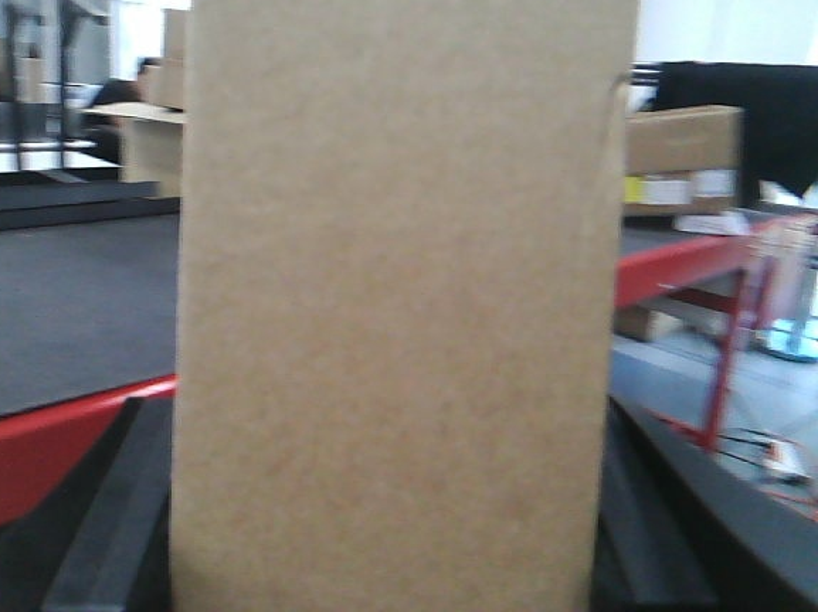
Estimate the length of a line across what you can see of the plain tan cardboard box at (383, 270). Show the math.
True size ~ 4.8 cm
Endpoints: (181, 262), (613, 280)
Size in the image = sqrt((613 - 181)**2 + (280 - 262)**2) = 432 px
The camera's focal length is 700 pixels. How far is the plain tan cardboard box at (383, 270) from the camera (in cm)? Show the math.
Distance from the camera = focal length * true size / size in the image = 700 * 4.8 / 432 = 7.8 cm
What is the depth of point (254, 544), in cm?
7.8
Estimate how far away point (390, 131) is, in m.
0.07
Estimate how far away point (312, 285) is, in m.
0.07
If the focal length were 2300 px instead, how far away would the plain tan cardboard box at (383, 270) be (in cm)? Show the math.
Distance from the camera = focal length * true size / size in the image = 2300 * 4.8 / 432 = 25.6 cm
